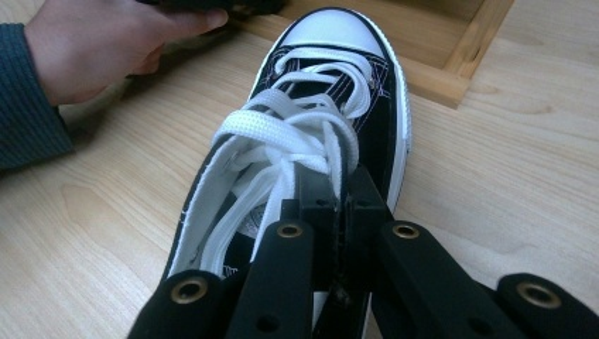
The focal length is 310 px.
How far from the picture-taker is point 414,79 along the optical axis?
8.54 inches

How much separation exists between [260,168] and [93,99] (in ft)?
0.720

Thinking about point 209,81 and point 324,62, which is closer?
point 324,62

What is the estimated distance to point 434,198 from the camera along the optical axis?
184 millimetres

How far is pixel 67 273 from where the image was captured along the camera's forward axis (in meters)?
0.196

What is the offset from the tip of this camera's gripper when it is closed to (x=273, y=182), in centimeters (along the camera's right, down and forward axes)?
(-1.9, -0.3, 1.3)

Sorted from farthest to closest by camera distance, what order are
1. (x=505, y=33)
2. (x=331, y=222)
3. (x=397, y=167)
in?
(x=505, y=33) → (x=397, y=167) → (x=331, y=222)

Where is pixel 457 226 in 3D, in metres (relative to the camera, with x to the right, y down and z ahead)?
(0.091, 0.033, 0.175)

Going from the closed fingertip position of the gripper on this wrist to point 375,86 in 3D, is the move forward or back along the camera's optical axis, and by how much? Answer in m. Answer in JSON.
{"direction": "forward", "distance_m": 0.037}

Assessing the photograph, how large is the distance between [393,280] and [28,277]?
0.240m

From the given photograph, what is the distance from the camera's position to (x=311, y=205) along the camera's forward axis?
0.269 feet

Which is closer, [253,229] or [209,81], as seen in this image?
[253,229]

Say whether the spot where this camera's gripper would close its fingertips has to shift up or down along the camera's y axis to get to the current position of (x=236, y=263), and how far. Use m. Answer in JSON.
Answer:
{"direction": "down", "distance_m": 0.033}

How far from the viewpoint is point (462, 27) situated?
0.238 meters

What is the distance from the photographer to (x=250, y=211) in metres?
0.133

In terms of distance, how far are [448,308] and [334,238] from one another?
1.43 inches

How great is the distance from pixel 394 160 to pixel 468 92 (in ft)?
0.408

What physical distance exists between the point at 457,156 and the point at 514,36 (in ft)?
0.395

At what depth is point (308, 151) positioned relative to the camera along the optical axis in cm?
11.2

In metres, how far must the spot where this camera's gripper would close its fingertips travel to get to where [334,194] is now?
0.022

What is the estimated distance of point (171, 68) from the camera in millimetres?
270

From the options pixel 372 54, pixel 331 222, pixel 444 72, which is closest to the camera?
pixel 331 222

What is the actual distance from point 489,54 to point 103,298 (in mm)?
313

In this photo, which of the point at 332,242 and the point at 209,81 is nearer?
the point at 332,242

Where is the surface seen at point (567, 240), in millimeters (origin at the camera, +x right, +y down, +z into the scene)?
(145, 38, 164)

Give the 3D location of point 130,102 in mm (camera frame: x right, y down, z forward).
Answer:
(-142, -57, 258)

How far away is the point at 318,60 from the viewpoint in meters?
0.164
